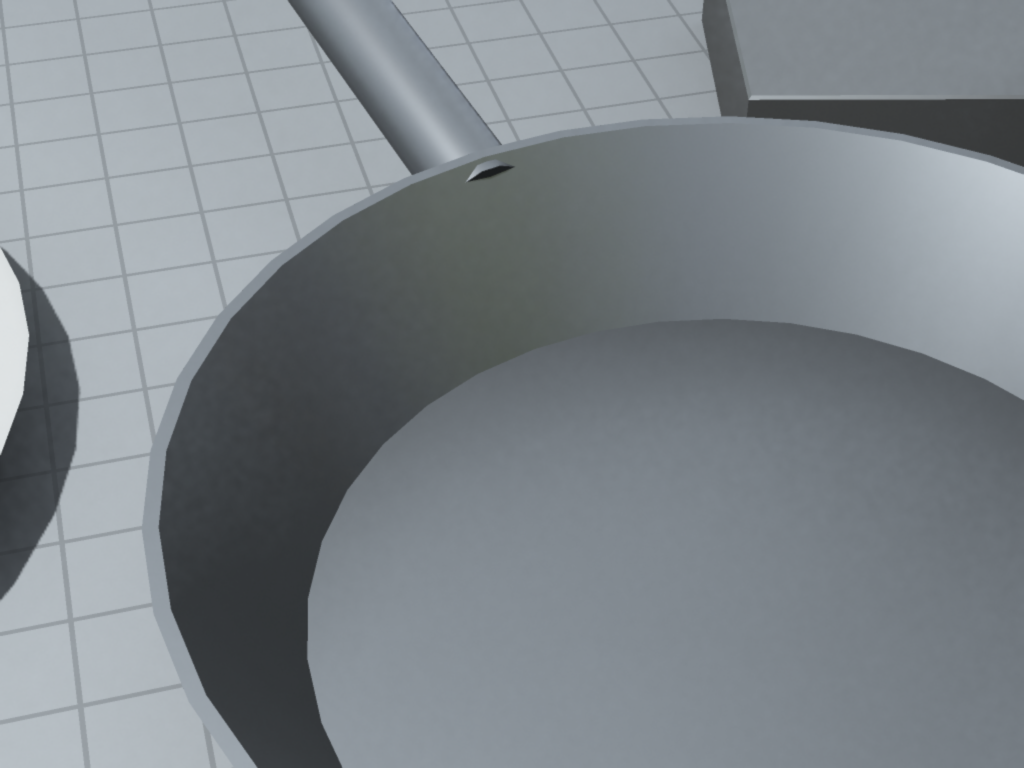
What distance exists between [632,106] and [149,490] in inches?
9.28

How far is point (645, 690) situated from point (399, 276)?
11.4 centimetres

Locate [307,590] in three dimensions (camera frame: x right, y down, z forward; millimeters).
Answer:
(-42, 42, 356)

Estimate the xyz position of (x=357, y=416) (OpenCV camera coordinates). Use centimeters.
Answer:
(-3.4, 0.7, 38.5)

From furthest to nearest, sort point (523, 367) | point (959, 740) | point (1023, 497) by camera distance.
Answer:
point (523, 367) → point (1023, 497) → point (959, 740)

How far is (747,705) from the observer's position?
13.18 inches

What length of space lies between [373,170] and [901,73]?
0.145 meters

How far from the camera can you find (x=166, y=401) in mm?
407

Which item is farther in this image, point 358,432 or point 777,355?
point 777,355

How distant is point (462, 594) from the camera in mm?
356

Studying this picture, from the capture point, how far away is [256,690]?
1.014ft

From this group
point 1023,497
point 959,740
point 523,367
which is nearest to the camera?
point 959,740

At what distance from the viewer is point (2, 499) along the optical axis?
38.2 cm

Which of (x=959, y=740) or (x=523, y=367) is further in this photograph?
(x=523, y=367)

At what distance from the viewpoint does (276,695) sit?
317 mm

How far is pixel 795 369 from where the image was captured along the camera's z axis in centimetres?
41.1

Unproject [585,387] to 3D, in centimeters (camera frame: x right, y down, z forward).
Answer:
(1.7, 0.1, 40.5)

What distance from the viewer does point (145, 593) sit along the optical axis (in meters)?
0.361

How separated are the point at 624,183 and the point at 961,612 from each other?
5.15 inches

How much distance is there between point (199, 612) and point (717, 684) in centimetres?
10.2

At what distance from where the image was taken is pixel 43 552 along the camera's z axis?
1.212 ft

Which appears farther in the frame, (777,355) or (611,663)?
(777,355)

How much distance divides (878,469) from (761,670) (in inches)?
2.60
